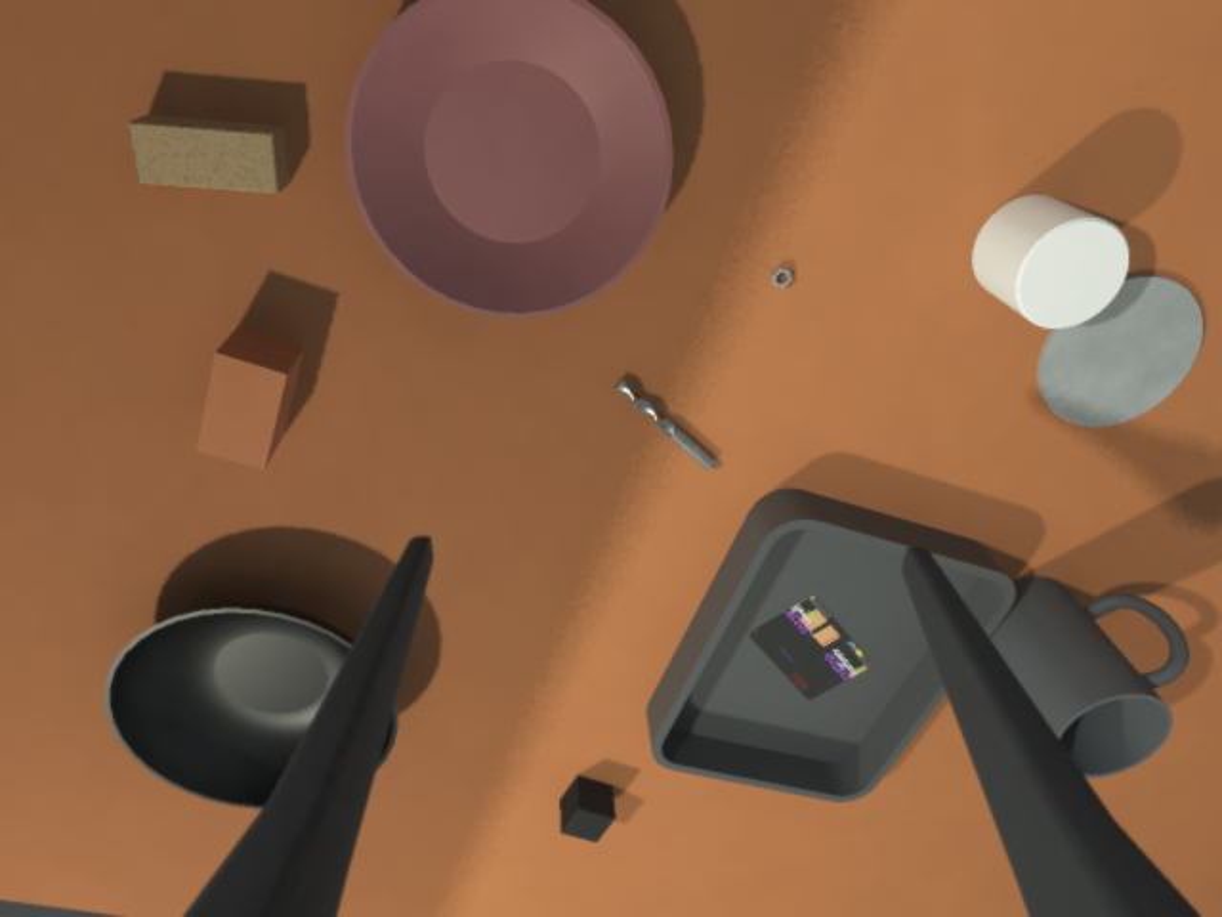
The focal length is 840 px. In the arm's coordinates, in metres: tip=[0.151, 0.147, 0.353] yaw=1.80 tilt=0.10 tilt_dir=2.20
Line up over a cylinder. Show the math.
Cylinder: at (1051, 260)
Where the gripper would land: (587, 190)
Gap right in the image ≈ 0.226 m
Gap up in the image ≈ -0.023 m
Image right, in the arm's axes = (cos(yaw), sin(yaw)) = (cos(1.80), sin(1.80)) = (-0.227, 0.974)
Image up, in the arm's axes = (-sin(yaw), cos(yaw)) = (-0.974, -0.227)
Move = gap right * image right + gap up * image up = 0.226 * (-0.227, 0.974) + (-0.023) * (-0.974, -0.227) = (-0.029, 0.225) m
Goal = tip + move = (0.151, 0.147) + (-0.029, 0.225) = (0.122, 0.372) m
Distance to move = sqrt((-0.029)^2 + 0.225^2) = 0.227 m
Lined up before the move (within 0.02 m)? 0.227 >= 0.02, so no
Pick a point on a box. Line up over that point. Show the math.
Box: at (210, 153)
Where the gripper would land: (587, 190)
Gap right in the image ≈ -0.176 m
Gap up in the image ≈ 0.020 m
Image right, in the arm's axes = (cos(yaw), sin(yaw)) = (cos(1.80), sin(1.80)) = (-0.227, 0.974)
Image up, in the arm's axes = (-sin(yaw), cos(yaw)) = (-0.974, -0.227)
Move = gap right * image right + gap up * image up = -0.176 * (-0.227, 0.974) + 0.020 * (-0.974, -0.227) = (0.020, -0.176) m
Goal = tip + move = (0.151, 0.147) + (0.020, -0.176) = (0.171, -0.029) m
Distance to move = sqrt(0.020^2 + (-0.176)^2) = 0.177 m
Lined up before the move (within 0.02 m)? 0.177 >= 0.02, so no
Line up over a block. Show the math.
Block: at (249, 396)
Where the gripper would land: (587, 190)
Gap right in the image ≈ -0.177 m
Gap up in the image ≈ -0.097 m
Image right, in the arm's axes = (cos(yaw), sin(yaw)) = (cos(1.80), sin(1.80)) = (-0.227, 0.974)
Image up, in the arm's axes = (-sin(yaw), cos(yaw)) = (-0.974, -0.227)
Move = gap right * image right + gap up * image up = -0.177 * (-0.227, 0.974) + (-0.097) * (-0.974, -0.227) = (0.135, -0.150) m
Goal = tip + move = (0.151, 0.147) + (0.135, -0.150) = (0.286, -0.003) m
Distance to move = sqrt(0.135^2 + (-0.150)^2) = 0.202 m
Lined up before the move (within 0.02 m)? 0.202 >= 0.02, so no
